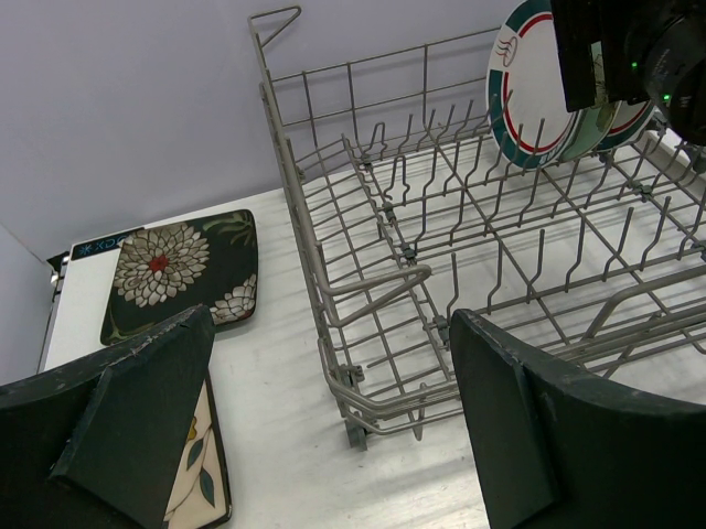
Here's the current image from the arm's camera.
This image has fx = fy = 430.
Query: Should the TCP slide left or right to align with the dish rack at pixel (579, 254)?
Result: right
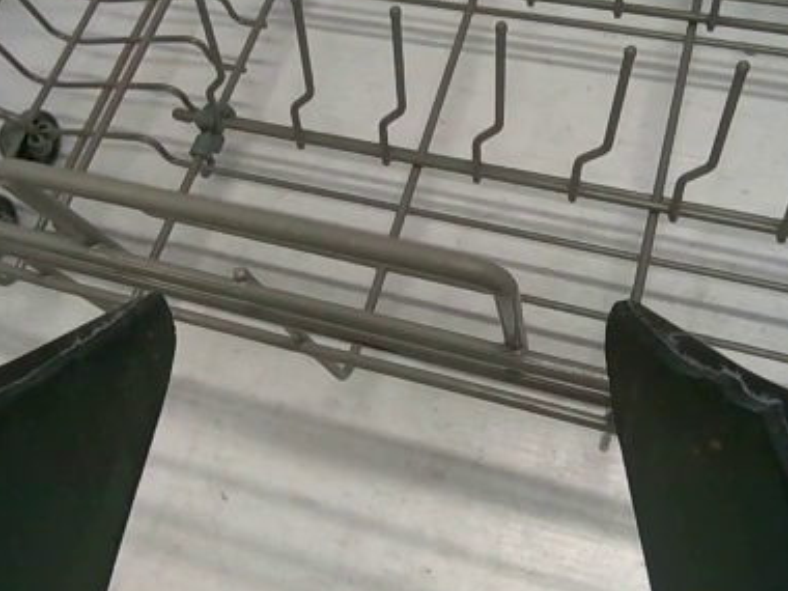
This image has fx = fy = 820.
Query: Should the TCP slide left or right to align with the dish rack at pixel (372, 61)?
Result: left
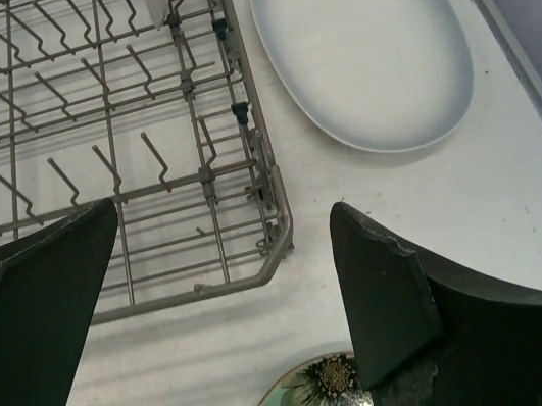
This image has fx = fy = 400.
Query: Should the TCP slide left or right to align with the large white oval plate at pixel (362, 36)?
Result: right
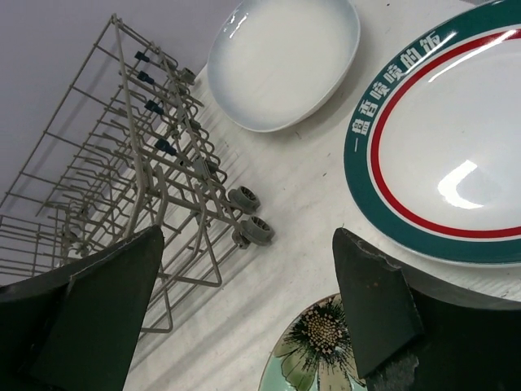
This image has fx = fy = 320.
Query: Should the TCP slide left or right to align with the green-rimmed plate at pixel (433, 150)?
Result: right
